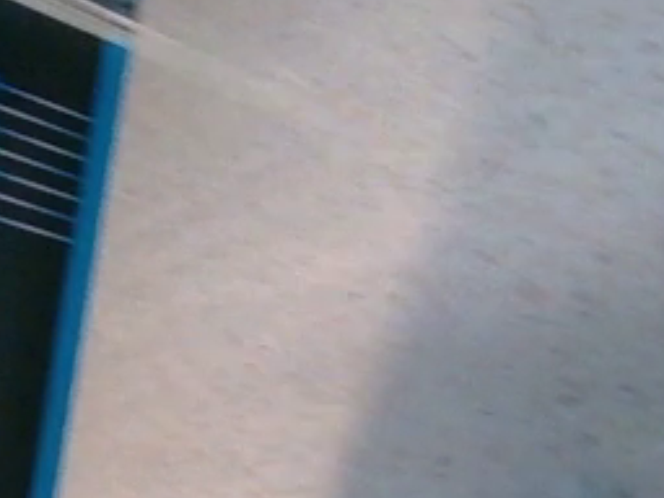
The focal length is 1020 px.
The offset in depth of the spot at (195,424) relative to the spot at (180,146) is -0.127 m.
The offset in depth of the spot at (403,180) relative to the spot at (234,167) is -0.143 m.
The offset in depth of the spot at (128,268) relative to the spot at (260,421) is 0.196 m.
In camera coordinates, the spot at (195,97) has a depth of 0.704 m.
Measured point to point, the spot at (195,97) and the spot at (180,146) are 0.035 m apart.
